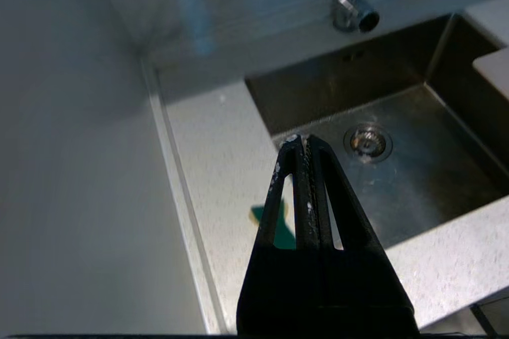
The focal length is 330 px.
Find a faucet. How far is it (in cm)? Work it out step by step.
Position in the image: (355, 14)
Edges: (333, 5), (369, 5)
Size in pixels = 369 - 333 = 36 px
Physical size ≈ 7.1 cm
Depth = focal length · physical size / size in pixels = 330 · 7.1 / 36 = 65.1 cm
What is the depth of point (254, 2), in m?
0.599
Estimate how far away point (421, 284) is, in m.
0.413
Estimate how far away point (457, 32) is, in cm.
72.0
